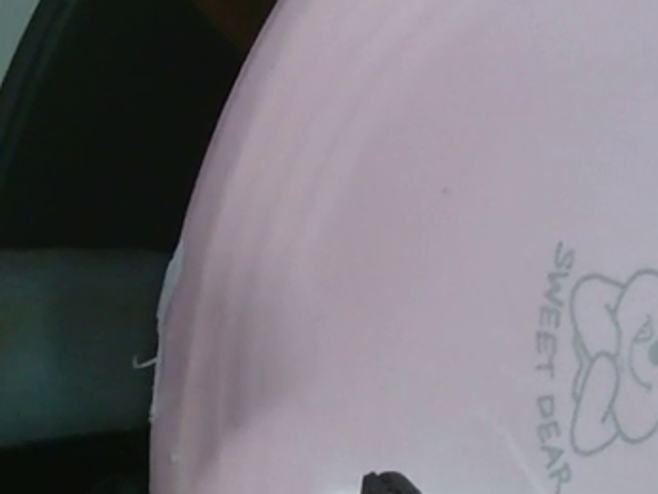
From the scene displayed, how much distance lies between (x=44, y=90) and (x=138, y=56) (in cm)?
1.2

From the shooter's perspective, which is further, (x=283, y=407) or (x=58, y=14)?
(x=283, y=407)

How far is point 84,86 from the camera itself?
0.256 ft

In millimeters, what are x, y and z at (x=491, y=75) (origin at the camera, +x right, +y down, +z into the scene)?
(24, -26, 115)

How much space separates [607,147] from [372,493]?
0.246 feet

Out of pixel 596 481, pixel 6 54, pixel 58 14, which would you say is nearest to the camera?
pixel 58 14

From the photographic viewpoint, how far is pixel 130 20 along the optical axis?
0.080 m

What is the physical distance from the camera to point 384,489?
8.6cm

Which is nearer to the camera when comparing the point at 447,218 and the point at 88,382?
the point at 88,382

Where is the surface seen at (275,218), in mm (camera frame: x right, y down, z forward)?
(-7, -4, 96)

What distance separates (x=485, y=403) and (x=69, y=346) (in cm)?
7.0

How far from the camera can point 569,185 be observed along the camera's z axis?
0.127 m

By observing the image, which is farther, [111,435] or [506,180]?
[506,180]

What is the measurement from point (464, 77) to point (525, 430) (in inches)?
2.34

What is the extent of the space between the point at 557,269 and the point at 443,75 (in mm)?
40

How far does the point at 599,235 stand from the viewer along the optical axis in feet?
0.435

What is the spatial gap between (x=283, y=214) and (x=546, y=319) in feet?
0.181

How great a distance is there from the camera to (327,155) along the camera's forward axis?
3.93 inches

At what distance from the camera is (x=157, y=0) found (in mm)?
82

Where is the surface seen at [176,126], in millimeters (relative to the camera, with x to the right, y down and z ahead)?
(-18, -14, 87)

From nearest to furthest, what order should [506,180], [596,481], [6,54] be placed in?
[6,54]
[506,180]
[596,481]

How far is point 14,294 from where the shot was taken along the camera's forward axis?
76 mm

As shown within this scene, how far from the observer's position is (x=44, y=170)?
7.6 cm
